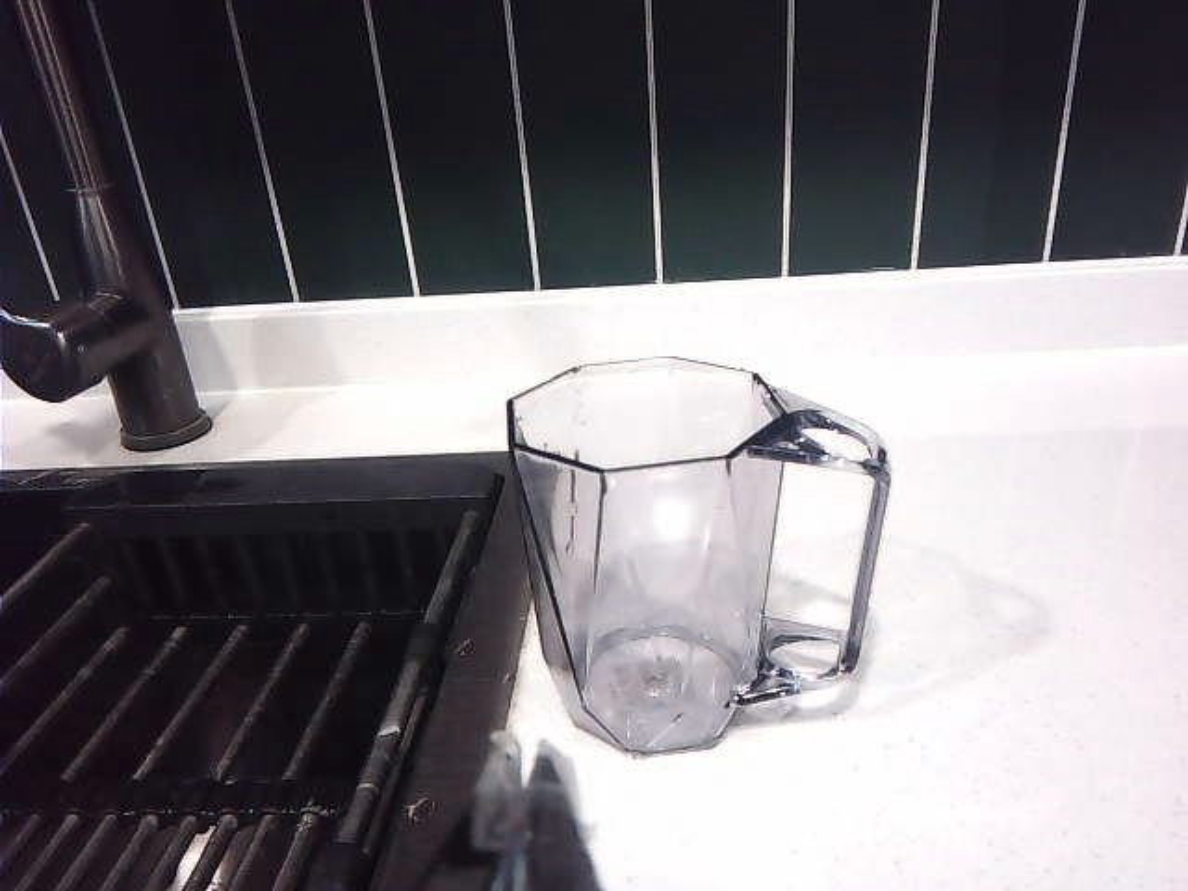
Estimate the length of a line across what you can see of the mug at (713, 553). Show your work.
Physical size ≈ 10.8 cm
Endpoints: (684, 361), (738, 712)
Apparent size = sqrt((738 - 684)^2 + (712 - 361)^2) = 355 px
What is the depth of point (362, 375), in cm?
54.8
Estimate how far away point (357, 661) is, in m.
0.410
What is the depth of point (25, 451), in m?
0.493
